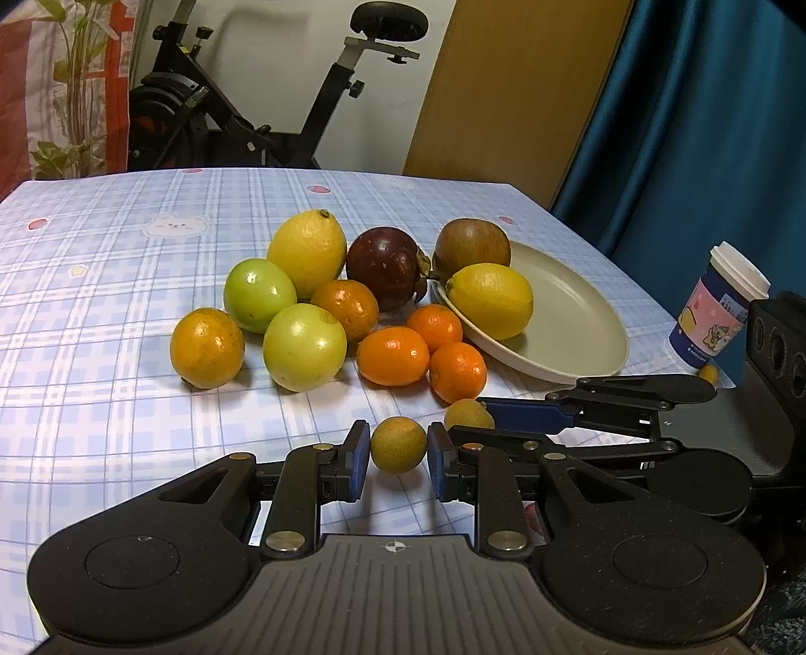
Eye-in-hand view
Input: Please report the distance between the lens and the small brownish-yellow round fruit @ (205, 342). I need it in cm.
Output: 16.8 centimeters.
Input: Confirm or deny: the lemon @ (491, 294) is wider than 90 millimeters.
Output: Nope.
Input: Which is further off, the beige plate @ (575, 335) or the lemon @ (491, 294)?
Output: The beige plate.
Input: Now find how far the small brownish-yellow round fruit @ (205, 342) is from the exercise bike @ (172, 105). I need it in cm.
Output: 110.1 centimeters.
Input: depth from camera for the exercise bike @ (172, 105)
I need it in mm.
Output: 808 millimeters.
